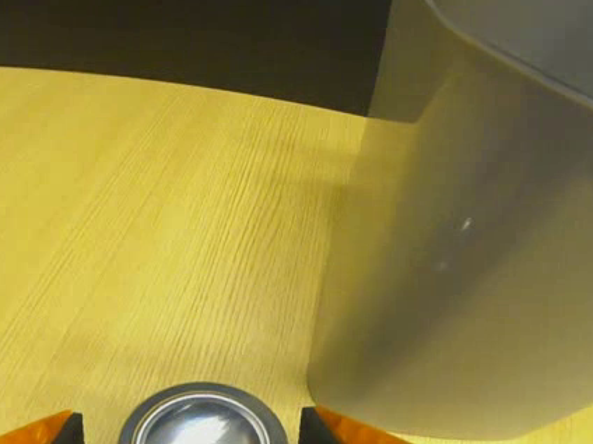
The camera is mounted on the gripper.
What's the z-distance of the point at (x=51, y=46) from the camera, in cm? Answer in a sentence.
The distance from the camera to the point at (x=51, y=46) is 45.8 cm.
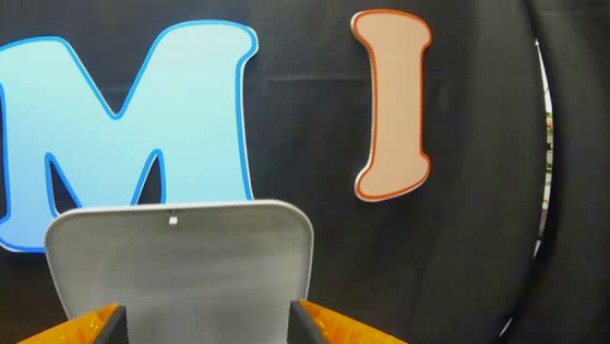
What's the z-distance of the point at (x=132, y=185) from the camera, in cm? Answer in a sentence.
The distance from the camera to the point at (x=132, y=185) is 35.2 cm.
